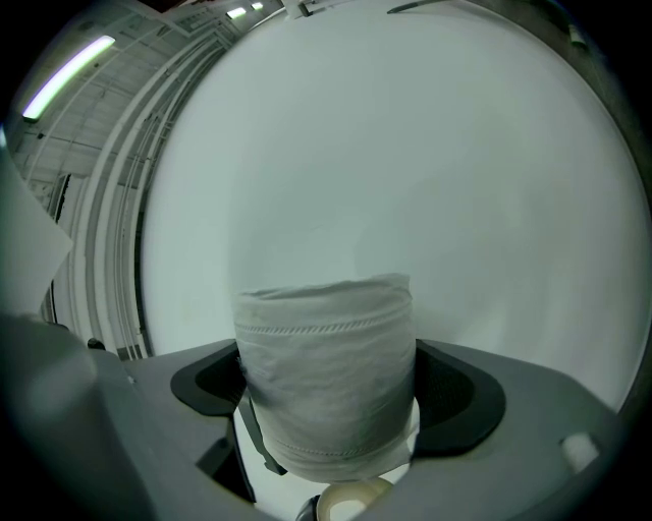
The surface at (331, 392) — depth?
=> 5.0 centimetres
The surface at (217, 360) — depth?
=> 4.8 centimetres
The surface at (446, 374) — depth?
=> 4.3 centimetres
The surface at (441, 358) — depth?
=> 4.8 centimetres
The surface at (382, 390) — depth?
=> 5.3 centimetres
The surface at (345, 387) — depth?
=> 5.1 centimetres
